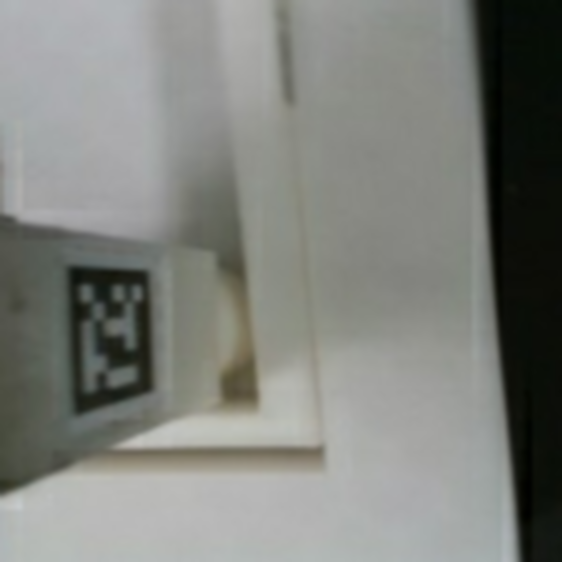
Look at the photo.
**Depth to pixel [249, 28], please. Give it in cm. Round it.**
Close to 12 cm.

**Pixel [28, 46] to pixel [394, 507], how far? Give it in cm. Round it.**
Approximately 12 cm.

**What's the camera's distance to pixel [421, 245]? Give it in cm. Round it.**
11 cm from the camera.

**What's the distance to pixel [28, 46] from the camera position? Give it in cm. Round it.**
About 15 cm from the camera.

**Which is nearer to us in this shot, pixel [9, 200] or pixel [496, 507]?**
Pixel [496, 507], by the look of it.

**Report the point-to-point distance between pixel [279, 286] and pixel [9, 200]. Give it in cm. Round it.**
The distance is about 6 cm.

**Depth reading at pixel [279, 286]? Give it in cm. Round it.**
About 12 cm.

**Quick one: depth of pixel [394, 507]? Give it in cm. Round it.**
That's 11 cm.

